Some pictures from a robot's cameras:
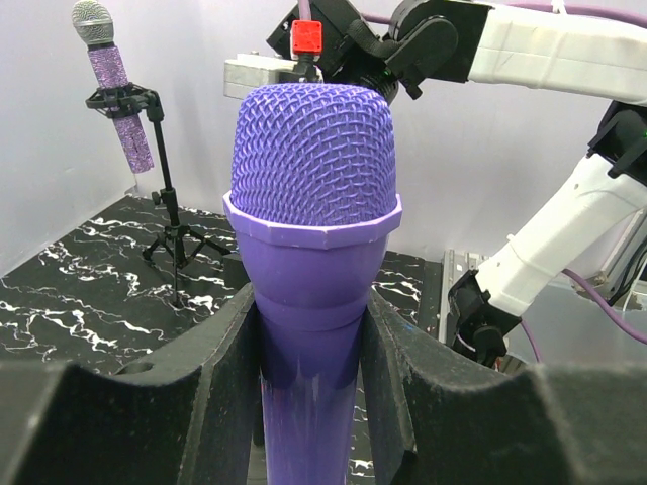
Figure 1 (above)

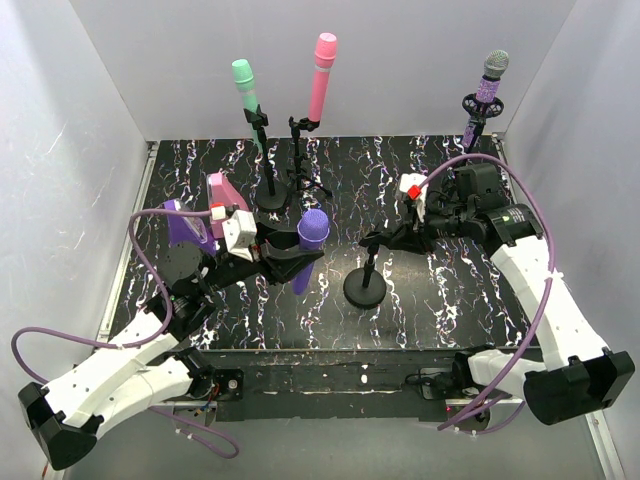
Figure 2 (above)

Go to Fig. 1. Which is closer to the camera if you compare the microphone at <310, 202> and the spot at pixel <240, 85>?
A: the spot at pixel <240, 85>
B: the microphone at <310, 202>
B
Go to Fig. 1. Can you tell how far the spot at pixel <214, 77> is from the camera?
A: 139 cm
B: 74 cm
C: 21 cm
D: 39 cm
B
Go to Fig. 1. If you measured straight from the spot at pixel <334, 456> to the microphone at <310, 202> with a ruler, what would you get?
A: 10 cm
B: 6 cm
A
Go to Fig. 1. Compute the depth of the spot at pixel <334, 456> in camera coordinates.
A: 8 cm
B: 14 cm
B
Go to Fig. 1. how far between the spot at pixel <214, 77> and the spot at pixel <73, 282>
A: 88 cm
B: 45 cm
B
